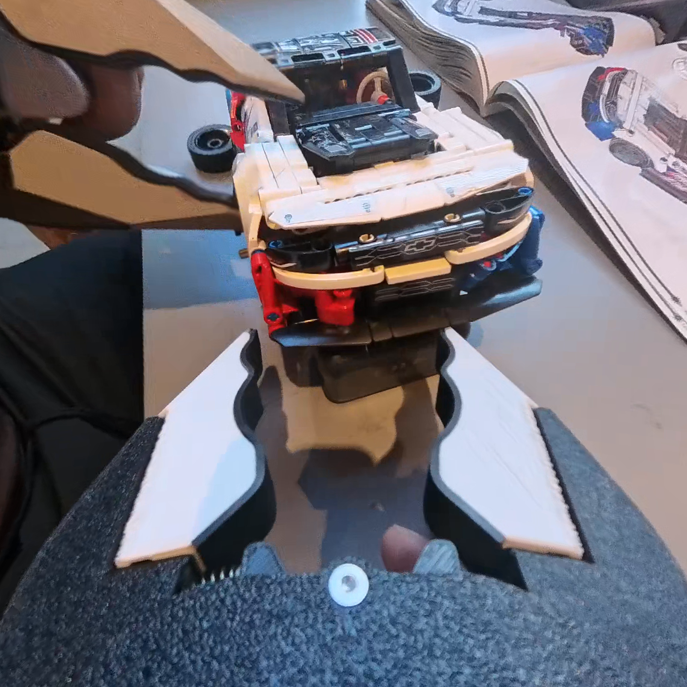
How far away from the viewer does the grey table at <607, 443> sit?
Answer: about 6.8 in
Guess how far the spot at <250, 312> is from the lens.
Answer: about 8.8 in
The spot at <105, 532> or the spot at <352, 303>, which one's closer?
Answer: the spot at <105, 532>
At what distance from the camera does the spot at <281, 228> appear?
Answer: about 5.2 in
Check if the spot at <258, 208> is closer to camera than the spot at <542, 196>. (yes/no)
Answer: yes
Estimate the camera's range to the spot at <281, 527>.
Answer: about 6.3 in
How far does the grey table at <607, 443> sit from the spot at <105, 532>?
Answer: about 8.4 in
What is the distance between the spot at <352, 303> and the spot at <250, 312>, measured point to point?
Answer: about 4.4 in
